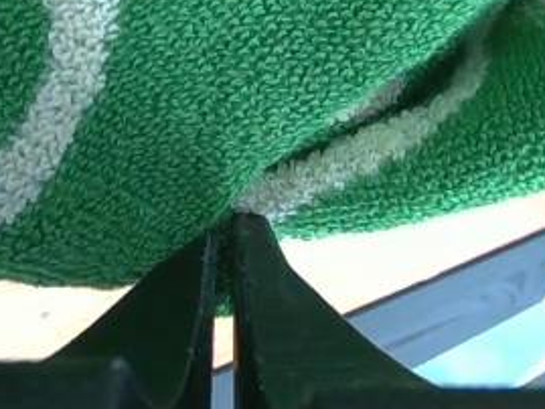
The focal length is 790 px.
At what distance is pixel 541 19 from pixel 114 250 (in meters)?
0.07

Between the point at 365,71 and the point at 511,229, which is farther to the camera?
the point at 511,229

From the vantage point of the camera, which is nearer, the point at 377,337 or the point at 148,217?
the point at 148,217

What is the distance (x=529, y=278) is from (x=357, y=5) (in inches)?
13.89

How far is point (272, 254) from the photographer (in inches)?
4.43

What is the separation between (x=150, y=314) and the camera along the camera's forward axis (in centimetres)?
9.0

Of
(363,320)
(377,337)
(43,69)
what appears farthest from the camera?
(377,337)

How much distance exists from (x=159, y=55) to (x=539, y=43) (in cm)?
6.4

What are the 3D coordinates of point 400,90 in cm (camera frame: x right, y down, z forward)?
(2.0, -1.8, 12.6)

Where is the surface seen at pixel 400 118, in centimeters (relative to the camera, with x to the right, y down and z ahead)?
(2.0, -1.4, 12.7)

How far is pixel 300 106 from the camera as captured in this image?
4.14 inches

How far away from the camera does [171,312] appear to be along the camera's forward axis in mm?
90

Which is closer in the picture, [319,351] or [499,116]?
[319,351]

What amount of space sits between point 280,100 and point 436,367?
0.38 metres

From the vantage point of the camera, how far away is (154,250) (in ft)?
0.37

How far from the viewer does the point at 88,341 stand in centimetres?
8.2

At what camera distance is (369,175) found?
0.424ft

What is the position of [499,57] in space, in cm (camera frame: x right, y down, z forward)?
(3.5, -2.3, 12.3)

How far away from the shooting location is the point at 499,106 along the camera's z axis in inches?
4.80

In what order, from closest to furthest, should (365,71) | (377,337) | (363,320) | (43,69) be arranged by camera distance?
(43,69)
(365,71)
(363,320)
(377,337)

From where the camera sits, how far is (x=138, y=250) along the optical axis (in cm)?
11.0

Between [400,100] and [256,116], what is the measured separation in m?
0.04

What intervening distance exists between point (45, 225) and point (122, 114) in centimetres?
1.7
